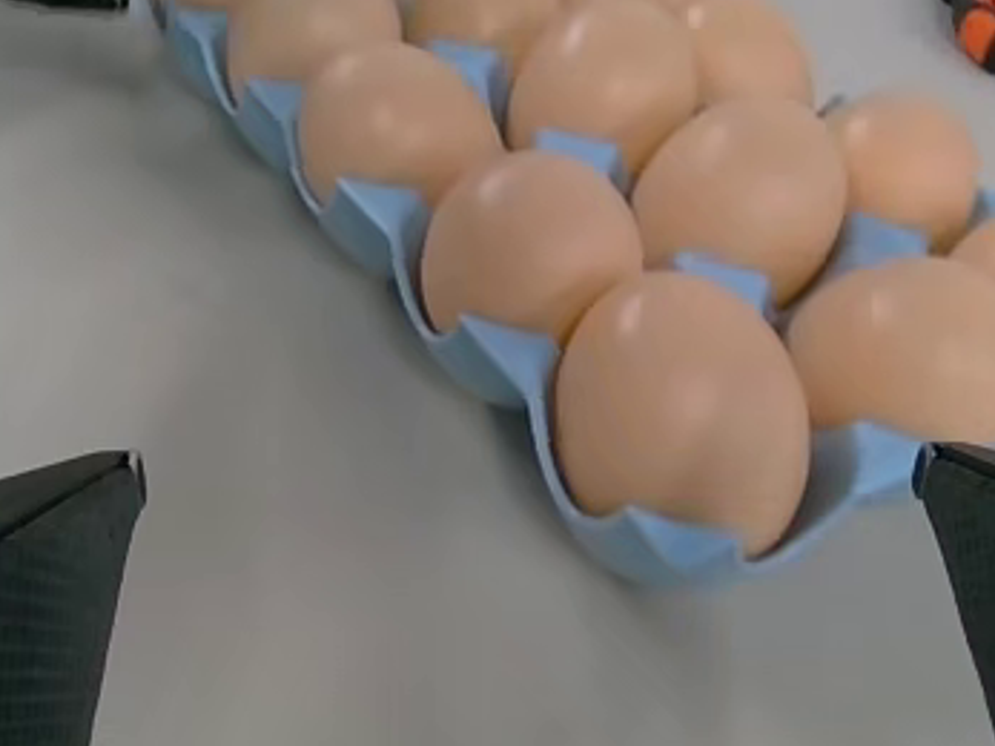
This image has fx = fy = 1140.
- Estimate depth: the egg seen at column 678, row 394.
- Roughly 17.8 centimetres.
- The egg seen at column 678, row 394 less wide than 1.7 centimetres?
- No.
